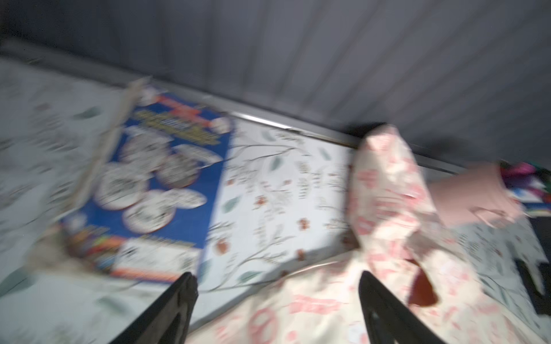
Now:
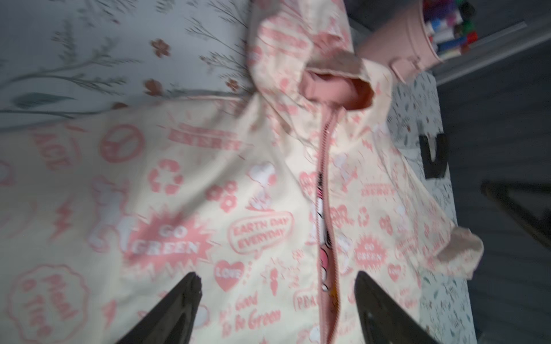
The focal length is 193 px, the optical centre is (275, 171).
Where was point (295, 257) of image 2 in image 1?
out of view
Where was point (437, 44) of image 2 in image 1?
[523, 203]
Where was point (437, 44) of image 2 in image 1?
[522, 202]
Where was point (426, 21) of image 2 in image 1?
[507, 188]
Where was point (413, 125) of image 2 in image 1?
[503, 248]
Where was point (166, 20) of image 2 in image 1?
[305, 203]
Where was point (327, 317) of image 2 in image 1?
out of view
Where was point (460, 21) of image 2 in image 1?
[542, 187]
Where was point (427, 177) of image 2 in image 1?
[538, 313]
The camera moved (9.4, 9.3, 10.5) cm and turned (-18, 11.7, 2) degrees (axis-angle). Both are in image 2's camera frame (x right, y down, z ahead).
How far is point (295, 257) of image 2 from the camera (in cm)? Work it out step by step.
Match in image 1: out of view, so can't triangulate
Depth ≈ 23.1 cm
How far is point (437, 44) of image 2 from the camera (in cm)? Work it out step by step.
Match in image 1: (522, 202)
Lens distortion: small, but non-square pixels can throw off triangulation
Depth ≈ 26.8 cm
